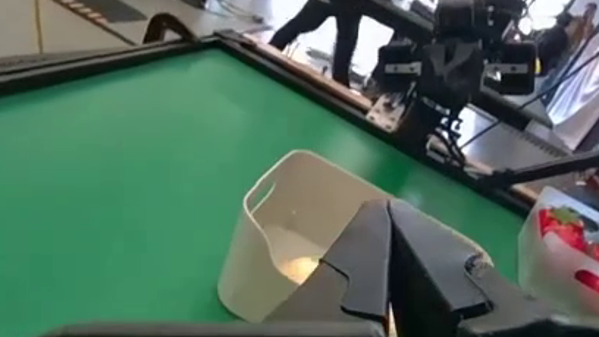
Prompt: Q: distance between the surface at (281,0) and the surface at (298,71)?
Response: 4091 millimetres.

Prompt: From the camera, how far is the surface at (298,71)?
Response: 857 millimetres.

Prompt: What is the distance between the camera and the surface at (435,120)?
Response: 755 millimetres.

